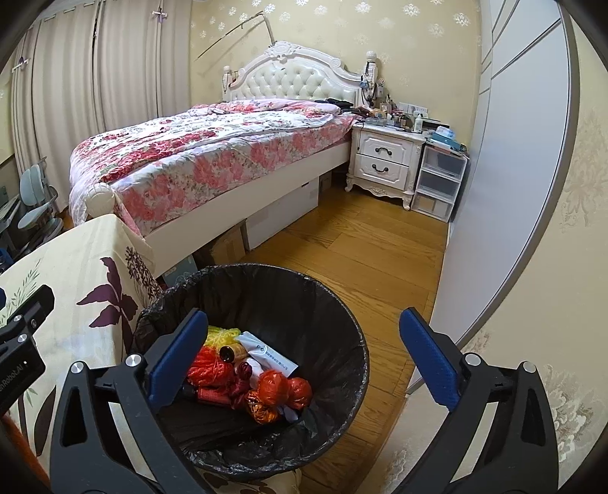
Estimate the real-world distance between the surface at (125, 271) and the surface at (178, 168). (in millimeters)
499
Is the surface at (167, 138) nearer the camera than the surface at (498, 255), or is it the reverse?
surface at (498, 255)
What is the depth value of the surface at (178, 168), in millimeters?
655
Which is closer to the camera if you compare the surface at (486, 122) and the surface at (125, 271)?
surface at (125, 271)
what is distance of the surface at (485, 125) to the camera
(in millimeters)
782
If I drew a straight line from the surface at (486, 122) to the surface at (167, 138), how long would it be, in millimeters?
1429
